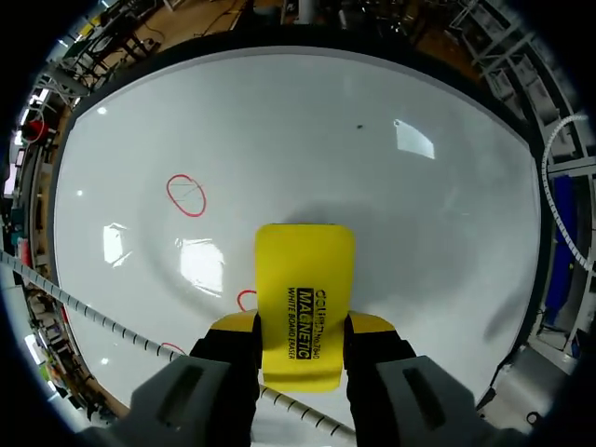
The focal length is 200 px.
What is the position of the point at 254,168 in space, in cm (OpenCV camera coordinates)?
(-3.5, -4.3, 13.3)

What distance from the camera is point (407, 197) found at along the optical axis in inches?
5.29

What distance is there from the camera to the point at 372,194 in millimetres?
134

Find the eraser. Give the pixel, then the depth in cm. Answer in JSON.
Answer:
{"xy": [304, 297], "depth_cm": 8.8}

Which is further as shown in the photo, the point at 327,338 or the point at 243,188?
the point at 243,188

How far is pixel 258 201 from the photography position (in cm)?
13.4

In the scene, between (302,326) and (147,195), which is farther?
(147,195)

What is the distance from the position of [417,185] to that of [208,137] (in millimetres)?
172

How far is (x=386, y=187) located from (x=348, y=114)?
0.07 m

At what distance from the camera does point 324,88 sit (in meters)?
0.13

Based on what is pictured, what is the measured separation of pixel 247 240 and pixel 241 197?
0.100 feet

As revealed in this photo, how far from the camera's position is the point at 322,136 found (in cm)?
13.3

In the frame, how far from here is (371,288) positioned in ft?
0.44

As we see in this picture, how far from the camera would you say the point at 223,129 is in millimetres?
133

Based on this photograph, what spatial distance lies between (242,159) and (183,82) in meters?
0.13

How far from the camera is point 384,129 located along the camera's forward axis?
0.13m

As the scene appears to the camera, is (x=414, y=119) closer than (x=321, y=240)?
No

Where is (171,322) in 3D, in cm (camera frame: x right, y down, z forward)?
(-11.9, 8.6, 13.4)
